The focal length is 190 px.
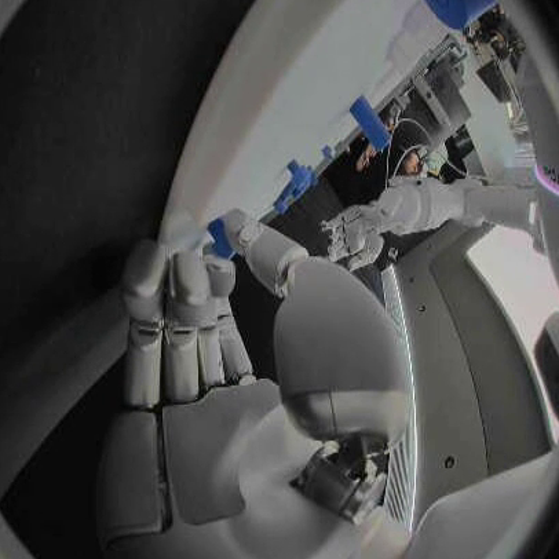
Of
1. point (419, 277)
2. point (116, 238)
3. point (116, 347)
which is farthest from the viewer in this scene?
point (419, 277)

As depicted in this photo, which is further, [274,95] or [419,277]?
[419,277]

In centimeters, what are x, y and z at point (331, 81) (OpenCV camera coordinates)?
(2.4, -6.6, 6.1)

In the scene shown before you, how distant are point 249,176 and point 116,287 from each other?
9.6 centimetres

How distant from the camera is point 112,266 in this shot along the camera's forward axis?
7.0 centimetres

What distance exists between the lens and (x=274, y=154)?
0.087 metres

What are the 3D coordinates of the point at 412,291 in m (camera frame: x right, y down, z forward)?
(2.144, 0.156, 2.611)

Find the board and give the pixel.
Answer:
[331, 55]

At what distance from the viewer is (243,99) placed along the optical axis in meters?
0.045

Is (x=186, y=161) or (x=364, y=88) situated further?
(x=364, y=88)

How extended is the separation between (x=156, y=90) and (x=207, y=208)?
44mm

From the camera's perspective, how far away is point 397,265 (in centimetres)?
290.7

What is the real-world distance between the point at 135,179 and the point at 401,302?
3.366 metres

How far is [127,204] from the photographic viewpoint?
0.179 ft

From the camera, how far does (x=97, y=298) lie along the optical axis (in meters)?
0.072

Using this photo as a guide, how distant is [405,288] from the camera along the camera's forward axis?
8.903ft

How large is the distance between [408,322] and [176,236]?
3263 millimetres

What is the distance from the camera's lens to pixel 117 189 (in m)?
0.045
